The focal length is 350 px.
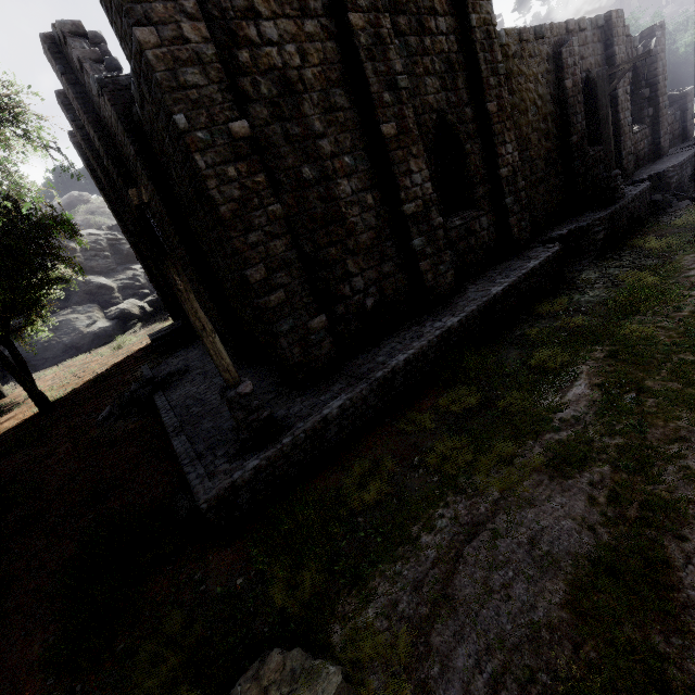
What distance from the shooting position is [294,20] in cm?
763

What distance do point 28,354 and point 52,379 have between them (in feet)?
23.5

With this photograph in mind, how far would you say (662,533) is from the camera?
3.77 meters

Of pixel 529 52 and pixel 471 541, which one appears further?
pixel 529 52

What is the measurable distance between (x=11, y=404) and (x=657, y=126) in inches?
1516

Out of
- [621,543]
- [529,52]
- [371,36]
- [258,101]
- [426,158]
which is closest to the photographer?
[621,543]

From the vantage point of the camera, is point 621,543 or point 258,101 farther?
point 258,101

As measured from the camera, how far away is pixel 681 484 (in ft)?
13.8

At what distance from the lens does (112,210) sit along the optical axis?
2148 centimetres

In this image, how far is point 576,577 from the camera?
367cm

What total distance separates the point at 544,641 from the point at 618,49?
22477 mm

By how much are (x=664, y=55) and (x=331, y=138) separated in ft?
73.0

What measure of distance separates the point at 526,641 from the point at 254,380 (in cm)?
865

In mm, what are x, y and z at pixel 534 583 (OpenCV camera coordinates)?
(2010, 2534, 3729)

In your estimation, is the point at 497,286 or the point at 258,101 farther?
the point at 497,286

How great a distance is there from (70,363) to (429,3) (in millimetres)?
28820

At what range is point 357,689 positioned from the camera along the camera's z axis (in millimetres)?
3305

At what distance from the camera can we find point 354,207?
902 centimetres

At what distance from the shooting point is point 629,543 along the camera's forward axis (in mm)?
3721

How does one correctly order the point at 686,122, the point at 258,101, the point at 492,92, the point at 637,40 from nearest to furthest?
the point at 258,101 < the point at 492,92 < the point at 637,40 < the point at 686,122

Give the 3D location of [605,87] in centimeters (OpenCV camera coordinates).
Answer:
(943, -951, 1270)

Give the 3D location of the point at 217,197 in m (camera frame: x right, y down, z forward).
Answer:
(-2.59, -3.00, 6.93)

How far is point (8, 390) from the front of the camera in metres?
22.5
